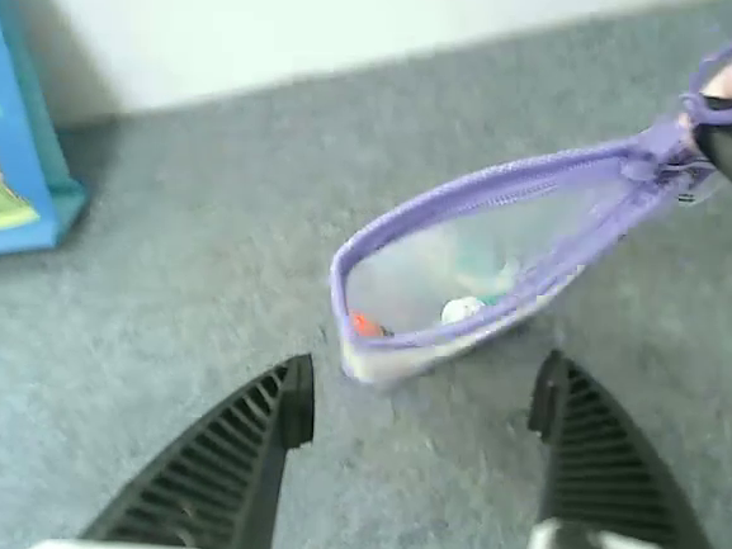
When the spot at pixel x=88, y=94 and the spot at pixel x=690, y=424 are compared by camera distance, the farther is the spot at pixel x=88, y=94.
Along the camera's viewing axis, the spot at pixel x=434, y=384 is 13.4 inches out.
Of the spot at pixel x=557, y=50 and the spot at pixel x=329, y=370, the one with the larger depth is the spot at pixel x=557, y=50.
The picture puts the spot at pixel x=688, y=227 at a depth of 14.9 inches.
